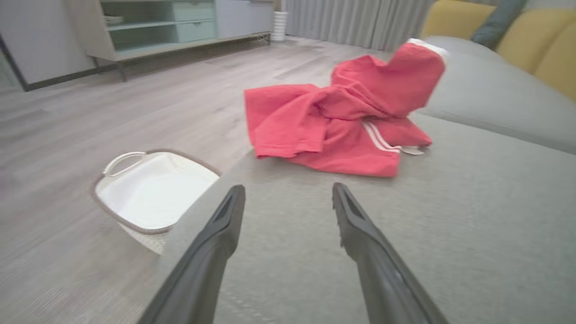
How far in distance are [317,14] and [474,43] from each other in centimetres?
240.4

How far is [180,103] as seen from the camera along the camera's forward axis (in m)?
1.302

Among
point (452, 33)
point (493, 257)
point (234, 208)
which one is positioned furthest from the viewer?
point (452, 33)

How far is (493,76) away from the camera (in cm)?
78.6

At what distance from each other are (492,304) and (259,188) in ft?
0.750

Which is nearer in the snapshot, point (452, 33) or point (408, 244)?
point (408, 244)

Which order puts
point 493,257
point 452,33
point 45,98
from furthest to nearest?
point 452,33, point 45,98, point 493,257

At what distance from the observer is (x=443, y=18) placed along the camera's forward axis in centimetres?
211.2

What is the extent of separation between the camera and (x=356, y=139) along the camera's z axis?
0.299m

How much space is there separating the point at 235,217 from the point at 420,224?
0.647ft

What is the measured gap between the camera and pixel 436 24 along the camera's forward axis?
7.142 ft

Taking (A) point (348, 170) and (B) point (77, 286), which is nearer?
(A) point (348, 170)

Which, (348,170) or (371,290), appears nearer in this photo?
(371,290)

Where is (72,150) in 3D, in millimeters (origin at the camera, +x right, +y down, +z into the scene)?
(-915, -91, 896)

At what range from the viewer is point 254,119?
0.335 m

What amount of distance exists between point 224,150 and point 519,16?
2.399m

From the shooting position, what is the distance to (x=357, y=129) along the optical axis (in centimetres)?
28.8

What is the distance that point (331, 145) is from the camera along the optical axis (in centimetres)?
26.8

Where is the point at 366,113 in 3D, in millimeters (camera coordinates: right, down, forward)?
(101, -76, 284)

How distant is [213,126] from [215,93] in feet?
1.493

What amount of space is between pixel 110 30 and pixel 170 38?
0.520m

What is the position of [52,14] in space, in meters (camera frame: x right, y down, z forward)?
(-1.487, -0.990, 1.264)

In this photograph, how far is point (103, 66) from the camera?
1.646 metres
